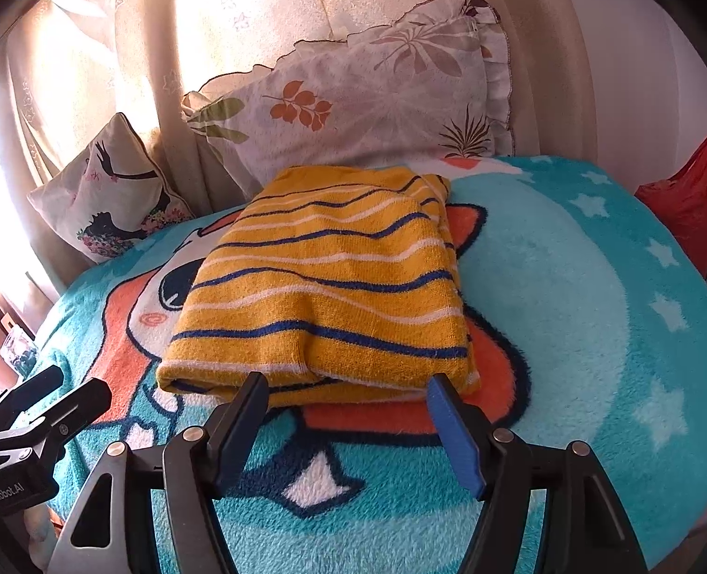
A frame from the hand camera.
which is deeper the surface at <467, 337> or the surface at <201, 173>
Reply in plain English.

Between the surface at <467, 337> and the surface at <201, 173>, the greater distance from the camera belongs to the surface at <201, 173>.

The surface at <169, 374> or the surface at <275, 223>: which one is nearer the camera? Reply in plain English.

Of the two, the surface at <169, 374> and the surface at <275, 223>, the one nearest the camera is the surface at <169, 374>.

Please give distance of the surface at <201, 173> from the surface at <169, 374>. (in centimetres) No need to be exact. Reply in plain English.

The Euclidean distance from the surface at <201, 173> to the surface at <169, 374> measures 44 cm.

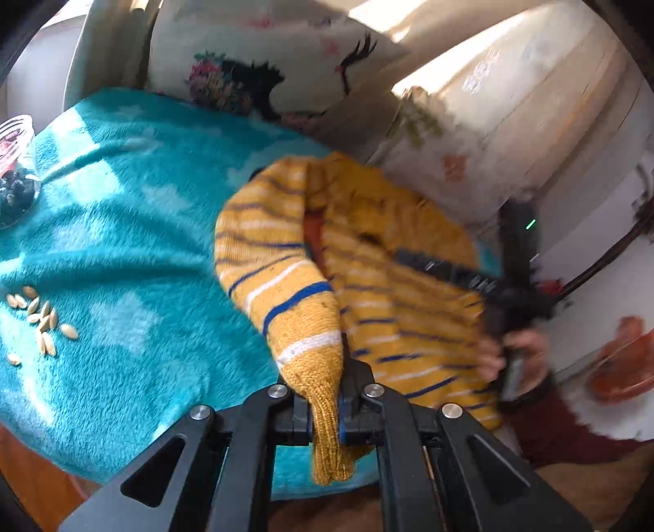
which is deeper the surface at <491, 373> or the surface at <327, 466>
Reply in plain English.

Between the surface at <491, 373> and the surface at <327, 466>, the greater distance from the camera belongs to the surface at <491, 373>.

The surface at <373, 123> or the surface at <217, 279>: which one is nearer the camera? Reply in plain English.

Of the two, the surface at <373, 123> and the surface at <217, 279>, the one nearest the camera is the surface at <217, 279>.

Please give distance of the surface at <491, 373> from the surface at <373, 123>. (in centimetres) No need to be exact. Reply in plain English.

The Euclidean distance from the surface at <491, 373> to the surface at <373, 123> measures 48 cm.

